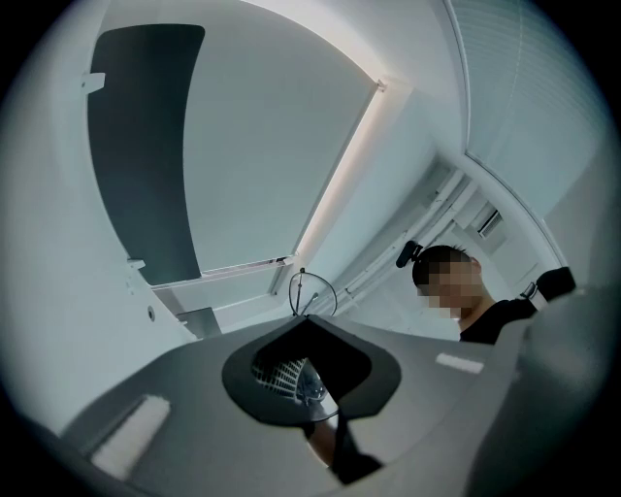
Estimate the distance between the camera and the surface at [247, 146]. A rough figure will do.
It's roughly 45 cm from the lens.
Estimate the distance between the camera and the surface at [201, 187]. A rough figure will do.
It's roughly 46 cm from the lens.
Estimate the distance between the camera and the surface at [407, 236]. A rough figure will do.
It's roughly 136 cm from the lens.
